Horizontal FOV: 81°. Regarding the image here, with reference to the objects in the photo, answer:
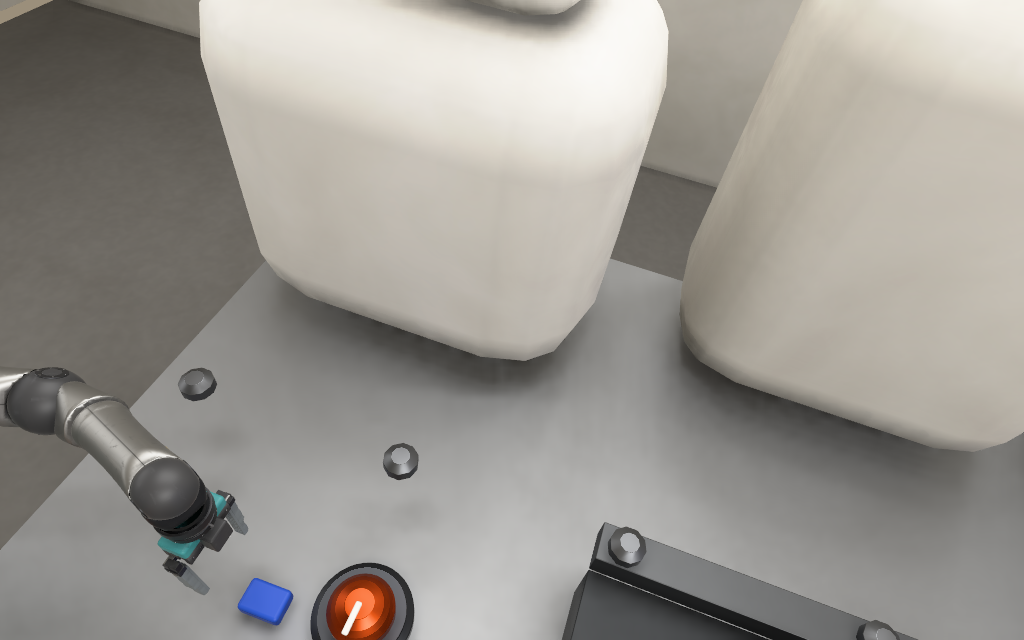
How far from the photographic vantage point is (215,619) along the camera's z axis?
932mm

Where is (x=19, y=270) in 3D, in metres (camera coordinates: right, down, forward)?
(-1.949, -0.196, 2.357)

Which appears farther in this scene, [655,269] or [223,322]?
[655,269]

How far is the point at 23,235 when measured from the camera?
247.5 centimetres

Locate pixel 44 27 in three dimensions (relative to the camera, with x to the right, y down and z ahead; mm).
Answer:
(-2766, -1731, 3525)

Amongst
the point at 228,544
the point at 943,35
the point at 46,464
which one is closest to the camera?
the point at 943,35

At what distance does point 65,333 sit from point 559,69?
224.7 centimetres

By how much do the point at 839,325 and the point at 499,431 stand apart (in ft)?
2.127

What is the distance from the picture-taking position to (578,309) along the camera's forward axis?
111.0 centimetres

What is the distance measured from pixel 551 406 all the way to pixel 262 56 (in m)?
0.812

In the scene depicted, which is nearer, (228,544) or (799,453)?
(228,544)

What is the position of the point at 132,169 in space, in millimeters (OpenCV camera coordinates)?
(-1788, -709, 2807)

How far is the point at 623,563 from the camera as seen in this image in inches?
34.39

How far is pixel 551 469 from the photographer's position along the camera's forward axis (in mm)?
1155

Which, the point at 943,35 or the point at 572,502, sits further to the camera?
the point at 572,502

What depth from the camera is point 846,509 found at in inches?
45.92

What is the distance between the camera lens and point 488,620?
972 mm

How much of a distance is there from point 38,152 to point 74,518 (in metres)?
2.604

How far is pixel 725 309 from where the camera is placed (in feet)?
3.668

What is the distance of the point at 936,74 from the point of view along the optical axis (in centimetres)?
72.2

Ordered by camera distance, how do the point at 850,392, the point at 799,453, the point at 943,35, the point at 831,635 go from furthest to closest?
1. the point at 799,453
2. the point at 850,392
3. the point at 831,635
4. the point at 943,35

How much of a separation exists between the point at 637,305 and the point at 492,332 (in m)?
0.500

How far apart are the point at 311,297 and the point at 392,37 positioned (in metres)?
0.611
